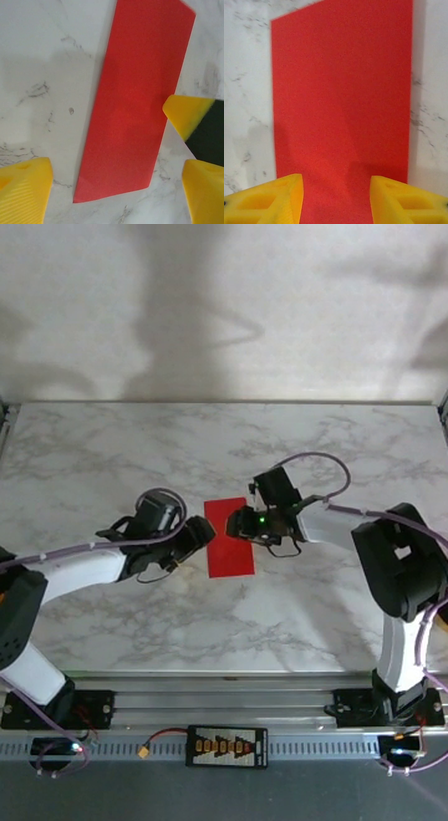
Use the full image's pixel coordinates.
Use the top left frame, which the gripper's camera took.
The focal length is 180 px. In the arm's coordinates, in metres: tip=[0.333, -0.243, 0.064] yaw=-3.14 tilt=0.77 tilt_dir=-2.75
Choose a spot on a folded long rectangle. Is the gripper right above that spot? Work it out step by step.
Folded long rectangle: at (137, 93)
Spot straight below the gripper: (69, 138)
Offset right in the picture ≈ 0.069 m
Offset up in the picture ≈ 0.027 m
Picture right, in the arm's axes = (cos(yaw), sin(yaw)) = (cos(-3.14), sin(-3.14)) = (-1.000, -0.002)
Picture up, in the arm's axes = (-sin(yaw), cos(yaw)) = (0.002, -1.000)
Move = offset right × picture right + offset up × picture up = 0.069 × (-1.000, -0.002) + 0.027 × (0.002, -1.000) = (-0.069, -0.027) m
Target = tip + move = (0.333, -0.243) + (-0.069, -0.027) = (0.264, -0.270) m
Distance to move = √((-0.069)² + (-0.027)²) = 0.074 m
Lined up (within 0.02 m)? 0.074 ≥ 0.02, so no
